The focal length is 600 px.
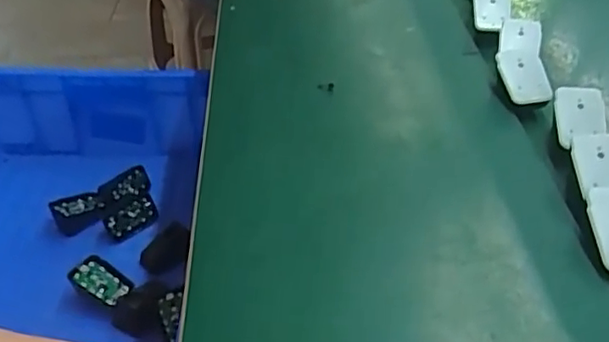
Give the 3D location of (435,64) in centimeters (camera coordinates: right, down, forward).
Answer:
(13.8, -11.1, 62.1)

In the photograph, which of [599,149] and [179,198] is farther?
[179,198]

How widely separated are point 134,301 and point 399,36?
16.60 inches

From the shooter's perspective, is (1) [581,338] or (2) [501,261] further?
(2) [501,261]

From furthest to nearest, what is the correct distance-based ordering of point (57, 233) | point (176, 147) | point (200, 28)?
point (200, 28) → point (176, 147) → point (57, 233)

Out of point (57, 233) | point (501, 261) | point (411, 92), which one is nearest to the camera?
point (501, 261)

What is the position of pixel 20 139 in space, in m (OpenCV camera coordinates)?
(-0.398, -0.043, 0.902)

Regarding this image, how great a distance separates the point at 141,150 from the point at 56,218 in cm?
16.0

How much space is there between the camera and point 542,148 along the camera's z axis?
1.750ft

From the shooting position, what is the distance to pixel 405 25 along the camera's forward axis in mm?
680

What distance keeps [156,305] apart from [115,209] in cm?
18.3

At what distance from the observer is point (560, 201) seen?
1.632ft

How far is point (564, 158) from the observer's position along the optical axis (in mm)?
508

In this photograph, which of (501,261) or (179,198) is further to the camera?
(179,198)

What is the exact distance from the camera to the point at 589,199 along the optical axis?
1.375ft

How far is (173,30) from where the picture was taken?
156.5 cm

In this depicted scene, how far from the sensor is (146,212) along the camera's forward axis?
807 millimetres

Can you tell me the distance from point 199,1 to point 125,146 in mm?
512

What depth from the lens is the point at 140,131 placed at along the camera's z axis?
2.942 ft

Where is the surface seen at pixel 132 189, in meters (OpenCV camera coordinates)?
(-0.230, 0.026, 0.843)

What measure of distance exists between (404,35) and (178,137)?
37.6 centimetres

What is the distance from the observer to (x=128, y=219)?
0.796 m

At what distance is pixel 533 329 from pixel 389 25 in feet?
1.436
